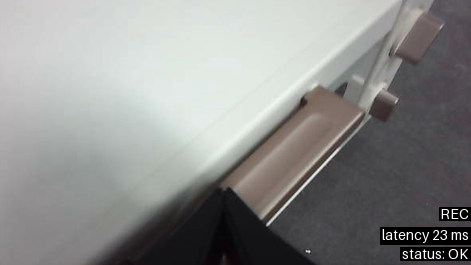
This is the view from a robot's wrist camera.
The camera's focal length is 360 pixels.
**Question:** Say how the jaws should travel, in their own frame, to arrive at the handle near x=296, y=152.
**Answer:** 0.032 m right; 0.005 m up; 0.041 m forward

